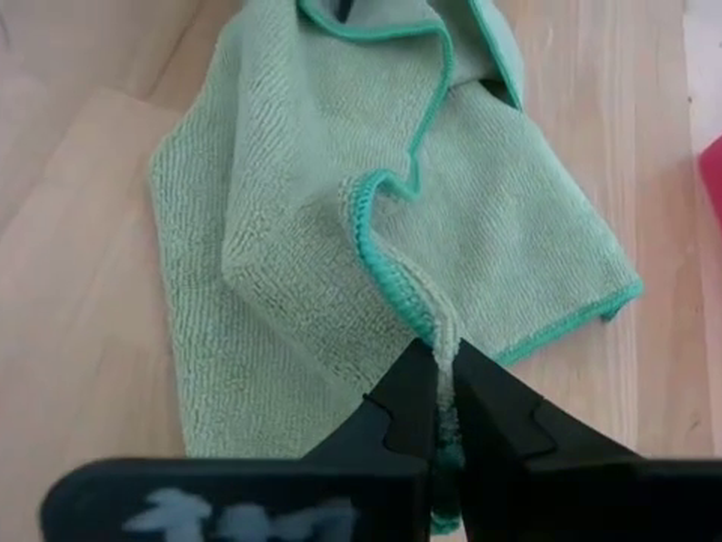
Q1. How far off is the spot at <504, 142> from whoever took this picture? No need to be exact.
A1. I'd estimate 231 mm.

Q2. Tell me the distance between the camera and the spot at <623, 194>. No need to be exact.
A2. The spot at <623, 194> sits about 279 mm away.

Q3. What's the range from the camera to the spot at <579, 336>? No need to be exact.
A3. Estimated at 237 mm.

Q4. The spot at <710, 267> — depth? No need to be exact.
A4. Estimated at 280 mm.

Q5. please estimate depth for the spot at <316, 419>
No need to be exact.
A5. That's 179 mm.

